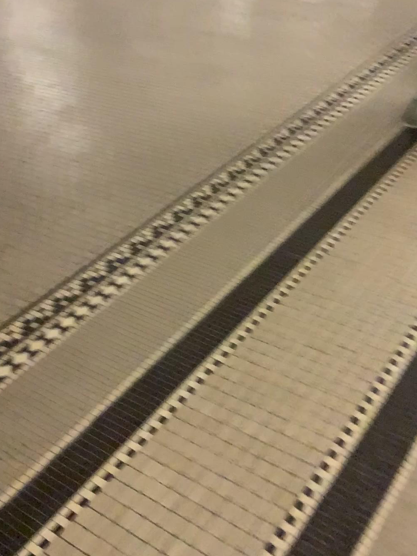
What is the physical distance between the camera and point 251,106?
337 centimetres

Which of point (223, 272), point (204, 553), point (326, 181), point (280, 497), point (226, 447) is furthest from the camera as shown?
point (326, 181)

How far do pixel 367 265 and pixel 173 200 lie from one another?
856 millimetres

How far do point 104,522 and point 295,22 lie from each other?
3.92 m

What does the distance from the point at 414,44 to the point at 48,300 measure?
111 inches

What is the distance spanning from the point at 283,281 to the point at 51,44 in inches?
125

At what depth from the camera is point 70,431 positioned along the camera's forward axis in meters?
1.69

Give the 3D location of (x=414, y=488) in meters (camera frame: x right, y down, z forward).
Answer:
(0.46, 0.46, 1.47)

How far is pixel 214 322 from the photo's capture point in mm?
1998

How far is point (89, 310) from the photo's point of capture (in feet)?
6.92

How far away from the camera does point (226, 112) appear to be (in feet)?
10.9

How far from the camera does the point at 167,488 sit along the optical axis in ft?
5.04

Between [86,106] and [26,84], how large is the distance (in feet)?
1.93

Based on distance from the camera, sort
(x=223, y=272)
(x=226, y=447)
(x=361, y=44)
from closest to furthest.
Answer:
(x=226, y=447) → (x=223, y=272) → (x=361, y=44)

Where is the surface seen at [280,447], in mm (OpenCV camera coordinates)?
(171, 405, 1593)

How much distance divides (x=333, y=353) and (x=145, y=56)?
291cm

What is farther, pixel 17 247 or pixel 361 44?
pixel 361 44

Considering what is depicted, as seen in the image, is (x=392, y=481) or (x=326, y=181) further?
(x=326, y=181)

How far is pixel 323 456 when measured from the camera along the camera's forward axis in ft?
5.11

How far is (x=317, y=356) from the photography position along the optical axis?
6.05 feet

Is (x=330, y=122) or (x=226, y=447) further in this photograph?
(x=330, y=122)

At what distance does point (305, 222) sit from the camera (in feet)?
7.89

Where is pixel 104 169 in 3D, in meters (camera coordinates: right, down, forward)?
(-0.45, -0.48, 2.92)
